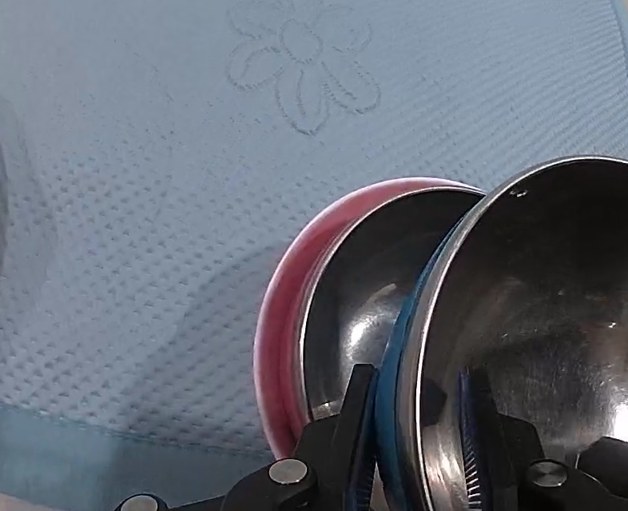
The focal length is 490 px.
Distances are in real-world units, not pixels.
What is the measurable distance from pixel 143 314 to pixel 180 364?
2.5cm

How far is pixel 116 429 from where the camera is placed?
6.94 inches

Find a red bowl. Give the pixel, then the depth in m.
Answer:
[297, 296], 0.137 m

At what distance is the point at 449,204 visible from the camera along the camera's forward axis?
15.3cm

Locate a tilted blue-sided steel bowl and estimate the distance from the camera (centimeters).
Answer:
(601, 328), 13.6 centimeters

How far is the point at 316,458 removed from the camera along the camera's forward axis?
85 mm

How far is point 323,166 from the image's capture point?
0.233m

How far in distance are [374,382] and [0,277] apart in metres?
0.166

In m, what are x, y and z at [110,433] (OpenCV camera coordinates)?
(-0.084, 0.069, 0.175)

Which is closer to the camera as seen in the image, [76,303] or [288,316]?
[288,316]

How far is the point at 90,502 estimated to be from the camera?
0.164 metres

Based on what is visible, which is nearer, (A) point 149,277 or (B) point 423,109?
(A) point 149,277

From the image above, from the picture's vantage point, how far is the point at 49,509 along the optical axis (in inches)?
6.22

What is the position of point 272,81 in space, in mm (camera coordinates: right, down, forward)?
(-24, -88, 239)

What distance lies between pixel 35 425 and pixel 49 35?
0.184m

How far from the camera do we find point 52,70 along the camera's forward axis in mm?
208

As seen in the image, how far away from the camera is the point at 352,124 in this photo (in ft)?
0.802

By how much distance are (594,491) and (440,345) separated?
6.7 cm

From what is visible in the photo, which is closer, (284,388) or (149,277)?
(284,388)
